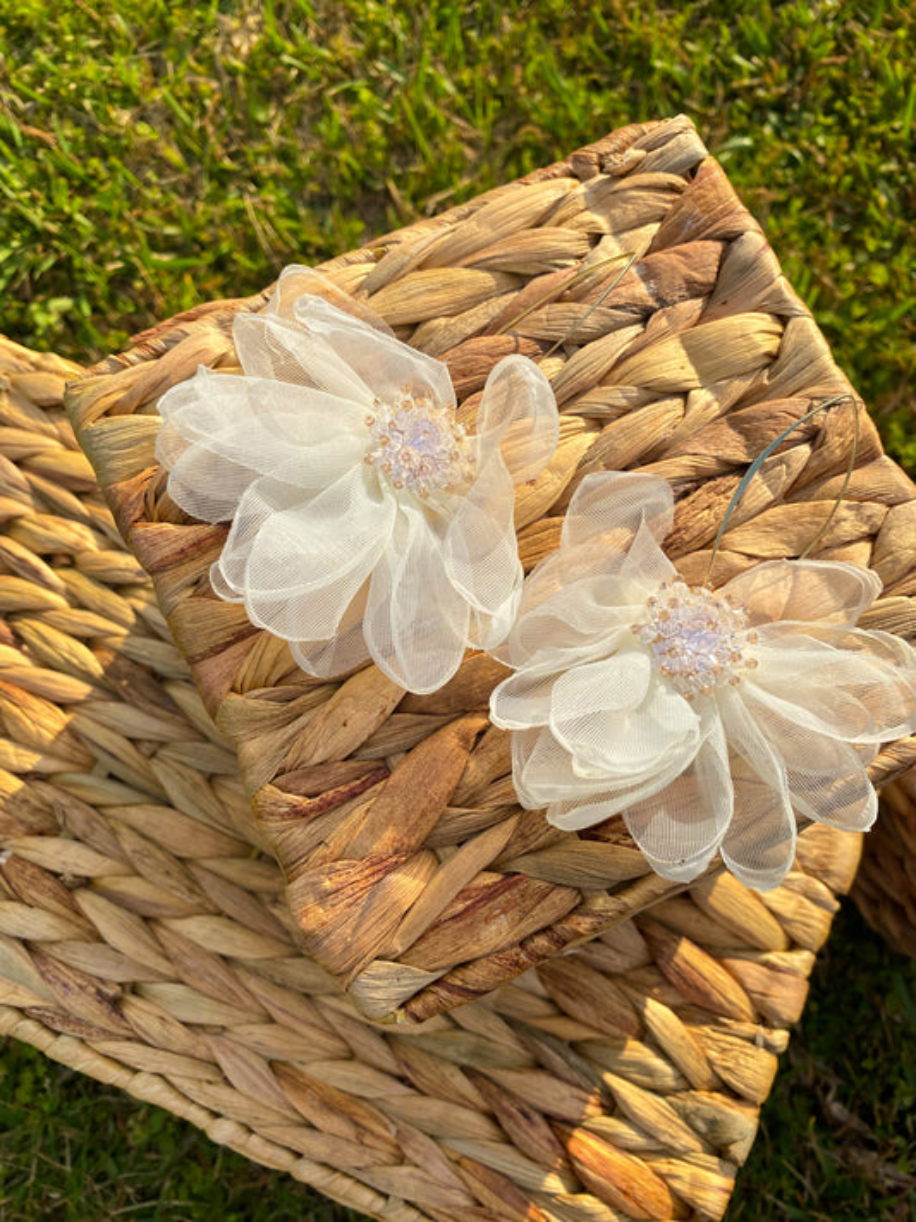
> How far does the beaded flower center at pixel (x=696, y=638) sit from the flower earring at pixel (x=360, y=488), in cm? Digits only.
7.5
> Camera distance of pixel (x=140, y=733), in cm? Digits only.
44.6
> How far away does the fabric flower petal at pixel (x=250, y=440) sit from the point where this was shot, in cm? Digits only.
36.9
> Report the depth value at the flower earring at pixel (x=360, y=488). In cm, please. Digits only.
37.2
> How far are pixel (x=140, y=733) and the fabric flower petal at pixel (x=250, y=440) from each other, in cm? Digits only.
10.7
> Give the depth of the beaded flower center at pixel (x=696, y=638) relative to the camera. In cm, please. Digits only.
36.4
> Distance of pixel (x=755, y=796) relative to pixel (x=449, y=887), in cm? Digits only.
6.5
